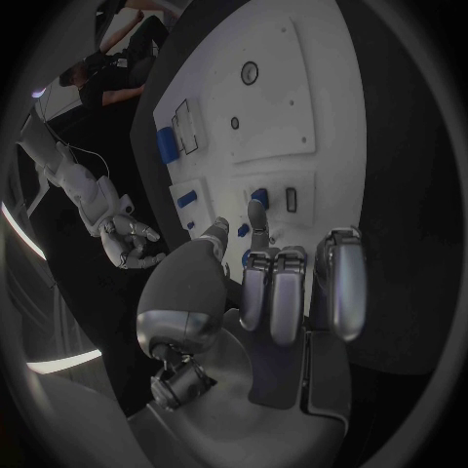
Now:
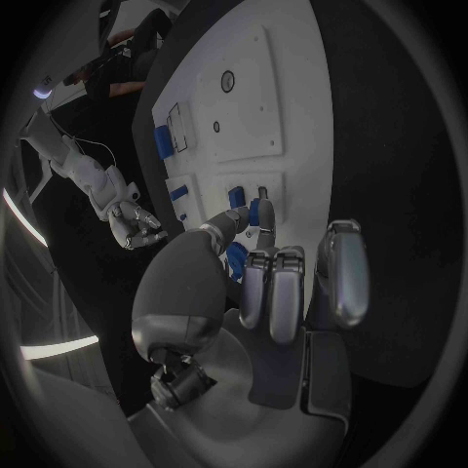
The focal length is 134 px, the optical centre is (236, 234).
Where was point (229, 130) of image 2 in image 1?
[251, 126]
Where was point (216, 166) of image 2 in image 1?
[233, 167]
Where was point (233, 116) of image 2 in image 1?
[256, 110]
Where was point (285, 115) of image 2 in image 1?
[316, 111]
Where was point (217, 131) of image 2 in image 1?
[236, 127]
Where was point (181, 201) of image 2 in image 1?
[189, 208]
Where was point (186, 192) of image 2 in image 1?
[195, 198]
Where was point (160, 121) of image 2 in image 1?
[163, 123]
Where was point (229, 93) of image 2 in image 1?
[251, 85]
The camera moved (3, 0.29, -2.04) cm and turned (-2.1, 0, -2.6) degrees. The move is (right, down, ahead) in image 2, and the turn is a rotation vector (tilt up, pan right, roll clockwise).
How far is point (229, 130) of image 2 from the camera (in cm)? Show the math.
Match in image 1: (251, 126)
Lens distortion: too large to triangulate
Depth ≈ 14.9 cm
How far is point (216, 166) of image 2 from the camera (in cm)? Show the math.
Match in image 1: (233, 167)
Lens distortion: too large to triangulate
Depth ≈ 20.4 cm
